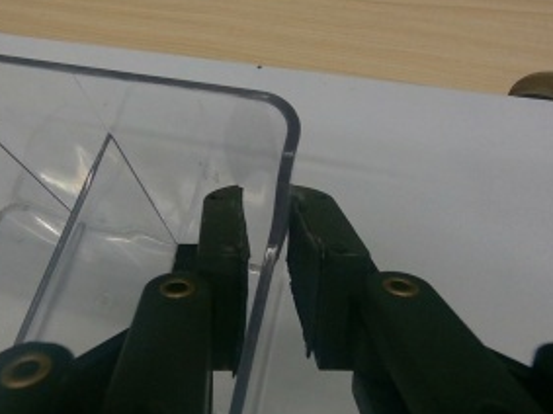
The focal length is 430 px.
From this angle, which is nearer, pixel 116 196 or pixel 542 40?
pixel 116 196

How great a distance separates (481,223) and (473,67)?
0.10 meters

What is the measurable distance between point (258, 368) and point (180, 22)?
20.1 cm

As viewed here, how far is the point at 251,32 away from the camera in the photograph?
0.800 feet

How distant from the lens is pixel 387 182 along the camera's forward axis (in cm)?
17.9

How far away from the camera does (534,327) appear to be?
0.16m

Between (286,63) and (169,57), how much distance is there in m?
0.07

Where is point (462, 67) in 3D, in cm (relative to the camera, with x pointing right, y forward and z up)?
(9.6, 23.2, 7.3)

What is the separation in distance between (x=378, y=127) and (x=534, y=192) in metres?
0.06

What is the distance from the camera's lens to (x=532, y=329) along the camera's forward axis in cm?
15.6

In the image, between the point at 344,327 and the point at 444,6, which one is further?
the point at 444,6

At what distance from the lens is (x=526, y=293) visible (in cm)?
16.1

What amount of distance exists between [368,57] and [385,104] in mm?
53

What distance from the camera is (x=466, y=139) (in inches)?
7.37

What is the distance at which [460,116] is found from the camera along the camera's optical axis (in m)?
0.19

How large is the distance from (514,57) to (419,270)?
143mm

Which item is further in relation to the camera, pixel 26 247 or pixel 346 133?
pixel 346 133

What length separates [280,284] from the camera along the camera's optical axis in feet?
0.52

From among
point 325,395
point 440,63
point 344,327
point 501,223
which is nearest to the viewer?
point 344,327

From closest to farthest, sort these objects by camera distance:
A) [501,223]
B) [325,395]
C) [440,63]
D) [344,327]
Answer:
[344,327]
[325,395]
[501,223]
[440,63]

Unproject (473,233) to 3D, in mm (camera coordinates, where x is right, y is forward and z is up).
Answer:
(74, 170, -10)

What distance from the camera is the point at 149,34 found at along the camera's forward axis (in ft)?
0.80

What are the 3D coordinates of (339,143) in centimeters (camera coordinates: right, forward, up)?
(2.6, 18.7, 2.8)
